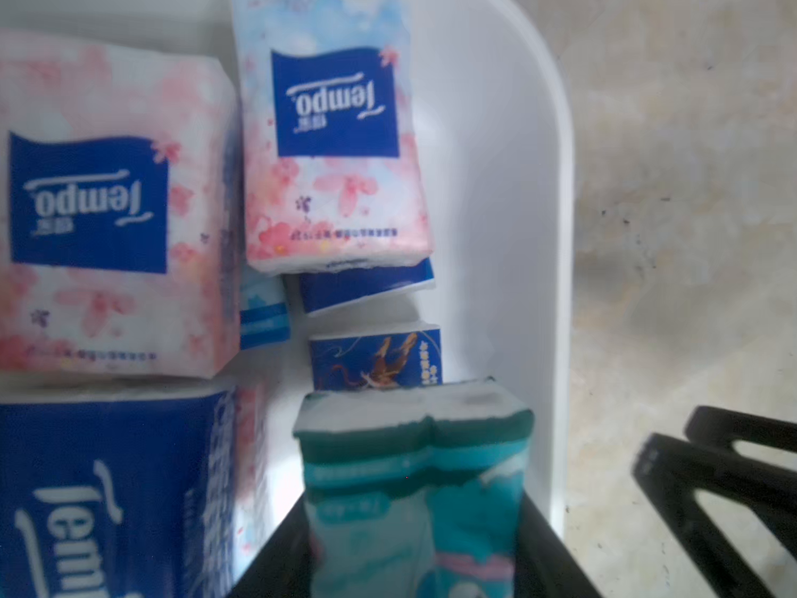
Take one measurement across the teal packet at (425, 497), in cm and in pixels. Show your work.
Physical size ≈ 4.2 cm
Opposite edges: (305, 497), (521, 497)
Size in the image = 521 - 305 = 216 px
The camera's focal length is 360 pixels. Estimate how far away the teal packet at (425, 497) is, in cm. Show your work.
Distance = focal length × physical size / size in the image = 360 × 4.2 / 216 = 7.0 cm
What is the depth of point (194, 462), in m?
0.09
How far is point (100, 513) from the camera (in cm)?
8.5
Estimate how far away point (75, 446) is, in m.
0.08
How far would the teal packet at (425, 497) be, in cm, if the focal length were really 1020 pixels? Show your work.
Distance = focal length × physical size / size in the image = 1020 × 4.2 / 216 = 19.8 cm
